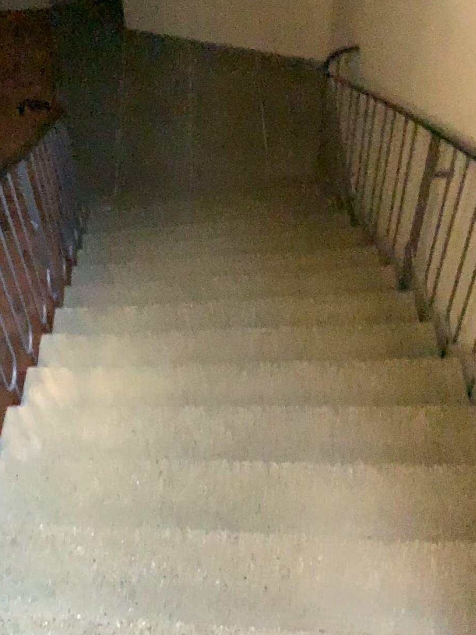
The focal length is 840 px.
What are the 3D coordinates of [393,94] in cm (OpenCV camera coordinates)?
(80, -114, 430)

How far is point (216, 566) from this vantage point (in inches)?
82.7

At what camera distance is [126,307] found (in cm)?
381

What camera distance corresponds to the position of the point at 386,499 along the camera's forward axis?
2.37 metres

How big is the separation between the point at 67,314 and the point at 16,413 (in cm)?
95

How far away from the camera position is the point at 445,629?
74.3 inches

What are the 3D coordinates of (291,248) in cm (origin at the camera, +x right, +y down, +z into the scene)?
(28, -36, 442)

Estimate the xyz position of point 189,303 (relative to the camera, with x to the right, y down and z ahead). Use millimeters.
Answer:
(-222, -65, 3811)

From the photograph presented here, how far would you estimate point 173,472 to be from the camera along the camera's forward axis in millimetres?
2514

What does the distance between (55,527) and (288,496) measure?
2.13 ft

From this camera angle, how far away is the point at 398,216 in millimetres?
4088

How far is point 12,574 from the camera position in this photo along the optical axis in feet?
6.86

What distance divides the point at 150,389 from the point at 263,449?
59 cm

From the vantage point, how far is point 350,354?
3205 millimetres

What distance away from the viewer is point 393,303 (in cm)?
365
